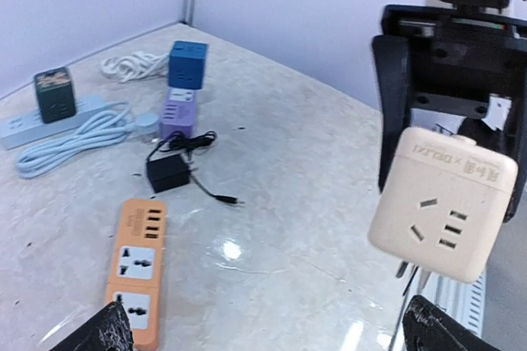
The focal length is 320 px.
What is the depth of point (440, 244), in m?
0.12
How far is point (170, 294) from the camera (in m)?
0.30
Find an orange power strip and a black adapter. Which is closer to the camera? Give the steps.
Orange power strip: pixel (134, 283), depth ~ 26.7 cm
Black adapter: pixel (168, 173), depth ~ 38.3 cm
Compare the depths: 26.7 < 38.3
Closer to the camera: orange power strip
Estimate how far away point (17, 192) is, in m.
0.33
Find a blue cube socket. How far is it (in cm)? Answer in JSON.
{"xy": [186, 55], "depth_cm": 47.8}
